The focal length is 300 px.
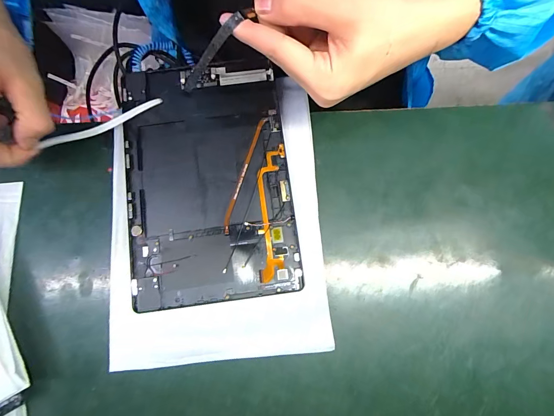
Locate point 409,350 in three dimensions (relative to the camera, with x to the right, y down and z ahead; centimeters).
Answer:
(11.9, 12.7, 26.6)

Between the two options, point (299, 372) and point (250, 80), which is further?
point (250, 80)

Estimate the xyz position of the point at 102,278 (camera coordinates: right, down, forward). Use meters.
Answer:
(-0.161, 0.065, 0.274)

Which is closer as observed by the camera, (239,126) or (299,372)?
(299,372)

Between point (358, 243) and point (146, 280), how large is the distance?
200 millimetres

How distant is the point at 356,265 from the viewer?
0.279 meters

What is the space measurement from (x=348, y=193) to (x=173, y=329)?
0.669 feet

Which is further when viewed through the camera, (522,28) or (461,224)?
(461,224)

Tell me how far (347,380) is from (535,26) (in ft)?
1.017

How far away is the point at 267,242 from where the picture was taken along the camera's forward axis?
27.7cm

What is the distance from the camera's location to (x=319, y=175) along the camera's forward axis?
0.949ft

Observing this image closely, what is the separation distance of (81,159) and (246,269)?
0.200 m

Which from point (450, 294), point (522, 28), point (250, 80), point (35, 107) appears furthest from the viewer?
point (250, 80)

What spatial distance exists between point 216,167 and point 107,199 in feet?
0.355

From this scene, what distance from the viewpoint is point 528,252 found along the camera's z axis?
27.9 cm

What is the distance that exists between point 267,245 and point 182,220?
8.5 centimetres

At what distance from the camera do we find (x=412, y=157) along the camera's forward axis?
294mm

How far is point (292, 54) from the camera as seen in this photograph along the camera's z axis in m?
0.203

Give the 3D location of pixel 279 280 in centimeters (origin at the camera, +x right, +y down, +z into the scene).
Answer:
(0.2, 6.6, 27.0)

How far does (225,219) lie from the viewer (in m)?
0.281

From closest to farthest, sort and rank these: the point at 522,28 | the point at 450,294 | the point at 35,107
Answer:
the point at 522,28
the point at 35,107
the point at 450,294

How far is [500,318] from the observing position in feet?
0.886

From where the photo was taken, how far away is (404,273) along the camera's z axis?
27.8cm
